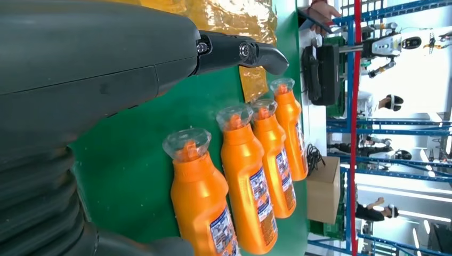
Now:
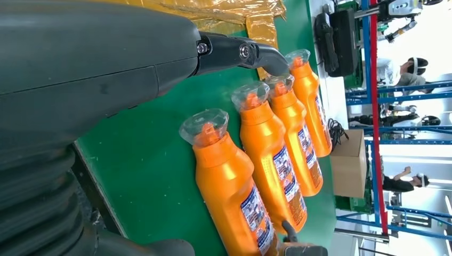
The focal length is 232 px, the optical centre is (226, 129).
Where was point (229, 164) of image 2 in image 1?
[205, 181]
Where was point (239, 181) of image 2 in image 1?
[211, 200]
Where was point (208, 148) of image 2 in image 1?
[187, 163]
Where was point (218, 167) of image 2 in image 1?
[194, 183]
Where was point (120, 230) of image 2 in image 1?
hidden
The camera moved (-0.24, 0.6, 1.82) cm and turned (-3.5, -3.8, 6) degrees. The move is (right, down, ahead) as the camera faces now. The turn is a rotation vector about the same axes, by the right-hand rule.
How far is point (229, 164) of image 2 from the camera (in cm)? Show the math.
In image 1: (205, 181)
Lens distortion: small
Without the rotation = (205, 181) rotated by (3.5, 3.8, -6) degrees = (225, 167)
Shift in x = 225 - 229 = -4 px, too small to triangulate
Depth ≈ 26.7 cm
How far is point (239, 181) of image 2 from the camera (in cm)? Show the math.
In image 1: (211, 200)
Lens distortion: small
Without the rotation = (211, 200) rotated by (3.5, 3.8, -6) degrees = (233, 185)
Shift in x = 233 - 239 = -6 px, too small to triangulate
Depth ≈ 27.1 cm
